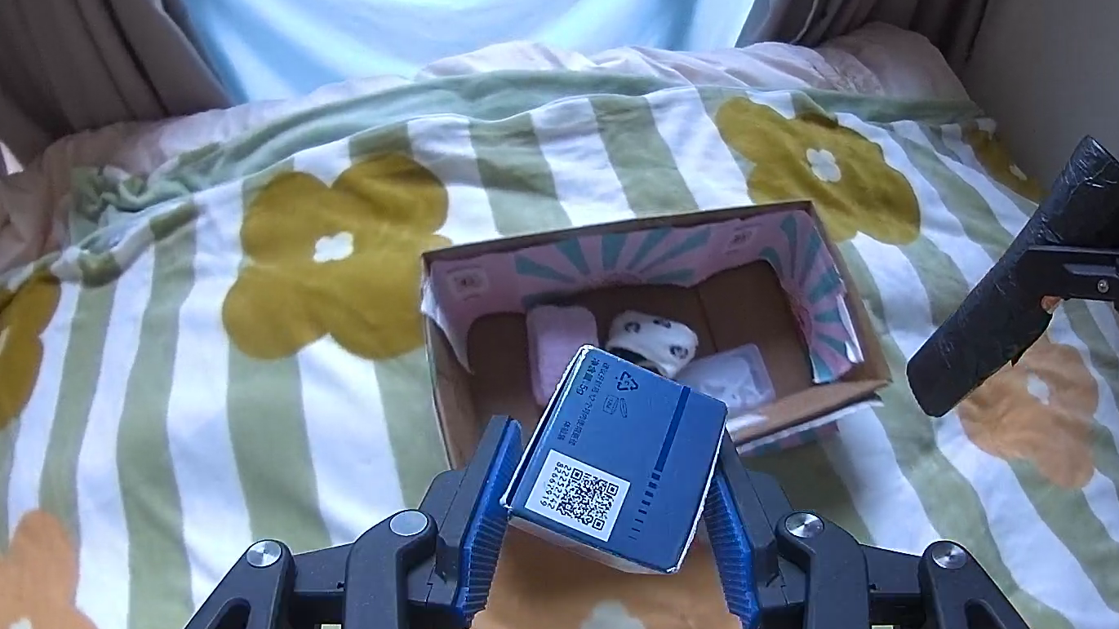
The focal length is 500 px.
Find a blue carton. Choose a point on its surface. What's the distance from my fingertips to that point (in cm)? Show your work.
Where the fingertips would meet: at (605, 436), depth ≈ 13.1 cm
Blue carton: at (618, 461), depth ≈ 9.2 cm
Ahead = object depth − fingertip depth = 9.2 − 13.1 = -3.9 cm
Right of the fingertips ≈ 0.2 cm
Down from the fingertips ≈ -0.5 cm
Total distance = √(ahead² + right² + down²) = √((-3.9)² + 0.2² + (-0.5)²) = 3.9 cm
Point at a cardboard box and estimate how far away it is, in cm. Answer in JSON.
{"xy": [750, 273], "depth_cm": 46.8}
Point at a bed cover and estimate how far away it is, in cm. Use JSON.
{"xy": [197, 369], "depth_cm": 34.6}
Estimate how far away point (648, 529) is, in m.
0.086
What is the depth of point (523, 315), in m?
0.420
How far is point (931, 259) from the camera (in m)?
0.503
